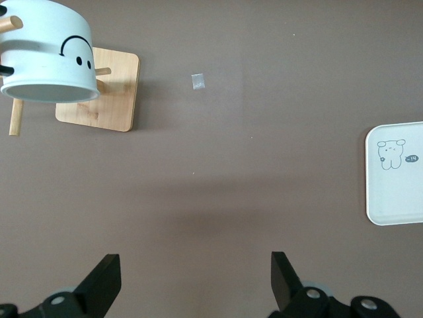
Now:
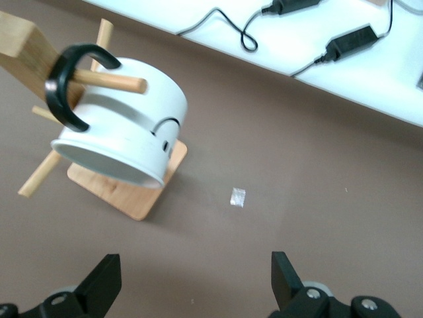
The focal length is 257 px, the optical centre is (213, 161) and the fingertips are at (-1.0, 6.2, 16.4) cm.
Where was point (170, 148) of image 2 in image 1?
[87, 61]
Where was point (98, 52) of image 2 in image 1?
out of view
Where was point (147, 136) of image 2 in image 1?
[58, 58]
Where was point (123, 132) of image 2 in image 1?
[38, 62]
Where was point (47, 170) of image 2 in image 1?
[18, 113]
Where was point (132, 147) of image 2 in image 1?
[51, 71]
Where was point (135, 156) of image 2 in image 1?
[57, 76]
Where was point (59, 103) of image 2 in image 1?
out of view
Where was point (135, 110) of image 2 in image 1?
[37, 42]
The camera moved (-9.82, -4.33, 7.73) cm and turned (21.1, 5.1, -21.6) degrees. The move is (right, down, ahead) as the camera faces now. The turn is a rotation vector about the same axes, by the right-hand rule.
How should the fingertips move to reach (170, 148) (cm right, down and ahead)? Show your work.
Same point in image 1: (87, 61)
Lens distortion: small
Corrected for the turn = (87, 61) rotated by (-21.1, -5.1, 21.6) degrees = (99, 116)
Parallax in x = 99 - 170 = -71 px
Pixels from centre = 99 - 213 = -114 px
Depth = (focal length · move right - pixels from centre · move ahead) / parallax = (257 · (-9.82) - (-114) · 7.73) / (-71) = (-2523.74 - (-881.22)) / (-71) = -1642.52 / (-71) = 23.1 cm
Right of the camera = (x - centre x) · depth / focal length = (170 - 213) · 23.1 / 257 = -3.9 cm
Down from the camera = (y - centre y) · depth / focal length = (148 - 161) · 23.1 / 257 = -1.2 cm
From the fingertips = (right, down, depth) - fingertips = (-3.9, -1.2, 23.1) - (-1.0, 6.2, 16.4) = (-2.9, -7.4, 6.7) cm
Between the fingers? no
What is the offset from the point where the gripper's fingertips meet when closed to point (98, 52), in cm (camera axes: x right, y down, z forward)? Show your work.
Same point in image 1: out of view, so can't triangulate
Depth ≈ 18.2 cm
Right of the camera ≈ -8.2 cm
Down from the camera ≈ -7.9 cm
From the fingertips = (right, down, depth) - fingertips = (-8.2, -7.9, 18.2) - (-1.0, 6.2, 16.4) = (-7.2, -14.1, 1.8) cm
Between the fingers? no
